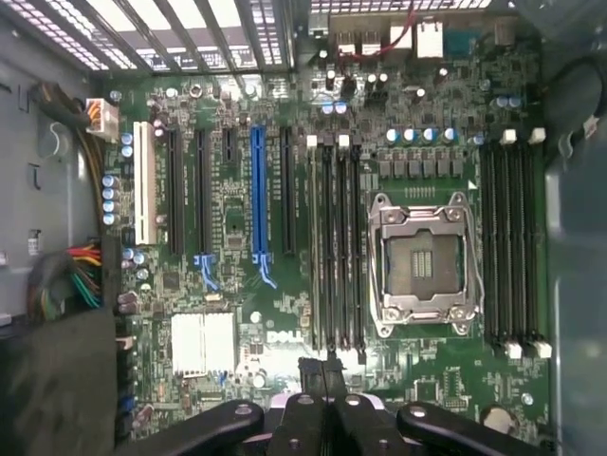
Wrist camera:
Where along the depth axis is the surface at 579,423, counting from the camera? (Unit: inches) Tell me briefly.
That's 9.6 inches.
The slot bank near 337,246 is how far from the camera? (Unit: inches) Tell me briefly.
Close to 10.6 inches.
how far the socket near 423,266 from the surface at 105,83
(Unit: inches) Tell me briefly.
I'd say 10.6 inches.
